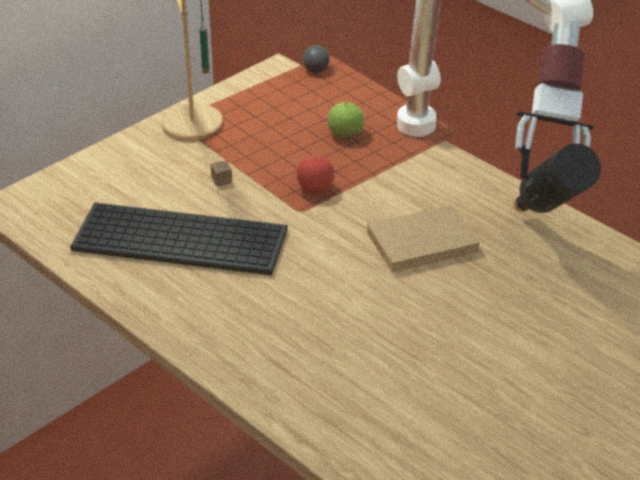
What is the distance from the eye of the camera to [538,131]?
4.19m

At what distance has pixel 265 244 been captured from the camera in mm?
2270

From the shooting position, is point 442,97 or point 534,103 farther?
point 442,97

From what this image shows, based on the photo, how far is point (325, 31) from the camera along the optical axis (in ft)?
15.40

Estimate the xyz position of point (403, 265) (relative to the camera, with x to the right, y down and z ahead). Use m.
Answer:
(0.142, 0.043, 2.235)

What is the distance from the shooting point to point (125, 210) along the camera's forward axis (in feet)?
7.72

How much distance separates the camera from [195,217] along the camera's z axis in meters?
2.33

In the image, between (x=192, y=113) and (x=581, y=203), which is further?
(x=581, y=203)

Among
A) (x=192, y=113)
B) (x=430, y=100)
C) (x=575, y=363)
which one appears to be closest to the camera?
(x=575, y=363)

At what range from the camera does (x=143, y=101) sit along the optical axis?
2931mm

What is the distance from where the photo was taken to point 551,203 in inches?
84.61

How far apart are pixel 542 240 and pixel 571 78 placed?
0.960 feet

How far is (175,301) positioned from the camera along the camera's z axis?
217.9 centimetres

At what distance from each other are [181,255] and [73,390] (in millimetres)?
1072

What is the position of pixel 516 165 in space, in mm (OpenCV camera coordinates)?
(604, -229, 4040)

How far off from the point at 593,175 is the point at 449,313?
0.33 metres

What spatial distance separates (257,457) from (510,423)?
124.4cm
